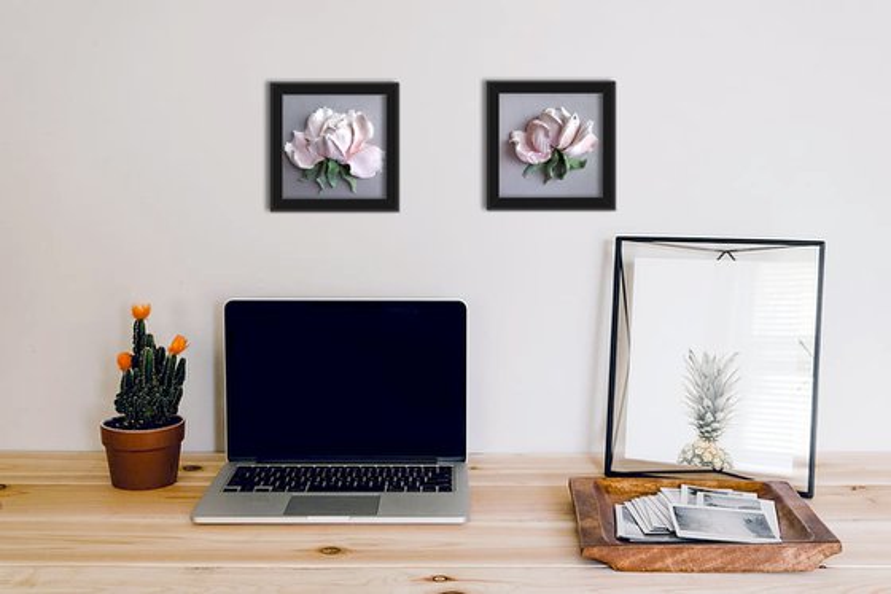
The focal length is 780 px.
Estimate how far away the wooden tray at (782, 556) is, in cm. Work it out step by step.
Opposite edges: (576, 536), (836, 536)
Real size ≈ 35.1 cm
Size in pixels = 836 - 576 = 260 px
Distance from the camera = focal length × real size / size in pixels = 780 × 35.1 / 260 = 105.3 cm
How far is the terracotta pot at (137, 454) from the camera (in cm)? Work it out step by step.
Opposite edges: (100, 436), (184, 436)
Real size ≈ 14.2 cm
Size in pixels = 184 - 100 = 84 px
Distance from the camera = focal length × real size / size in pixels = 780 × 14.2 / 84 = 131.9 cm
